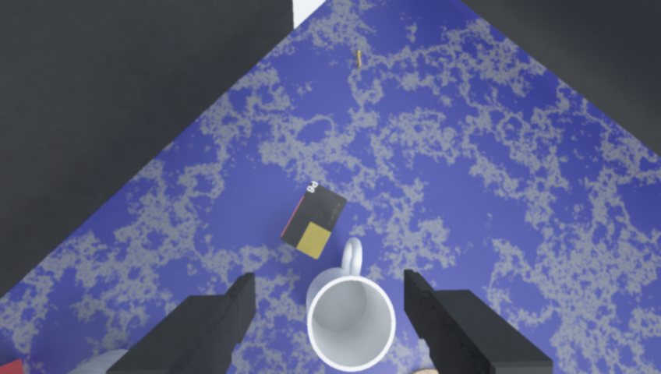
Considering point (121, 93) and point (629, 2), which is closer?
point (629, 2)

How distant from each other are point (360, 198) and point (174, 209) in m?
0.235

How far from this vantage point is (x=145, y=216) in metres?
0.355

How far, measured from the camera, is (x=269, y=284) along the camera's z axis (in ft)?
1.158

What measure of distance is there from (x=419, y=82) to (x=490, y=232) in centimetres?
23.4

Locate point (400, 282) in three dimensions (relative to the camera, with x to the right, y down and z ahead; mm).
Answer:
(88, 121, 368)

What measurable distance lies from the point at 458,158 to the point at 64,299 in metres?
0.516

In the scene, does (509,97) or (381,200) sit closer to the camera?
(381,200)

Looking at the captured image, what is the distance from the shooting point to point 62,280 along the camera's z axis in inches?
13.12

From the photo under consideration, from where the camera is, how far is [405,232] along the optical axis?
381 mm

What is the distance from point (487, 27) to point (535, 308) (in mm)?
416

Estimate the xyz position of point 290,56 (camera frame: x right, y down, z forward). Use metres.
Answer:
(-0.057, -0.187, 0.416)

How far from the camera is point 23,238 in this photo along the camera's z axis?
599 millimetres

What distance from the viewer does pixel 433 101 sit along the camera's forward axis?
1.388ft

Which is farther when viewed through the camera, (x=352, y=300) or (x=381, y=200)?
(x=381, y=200)

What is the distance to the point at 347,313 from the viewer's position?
1.150 feet

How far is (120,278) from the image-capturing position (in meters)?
0.339
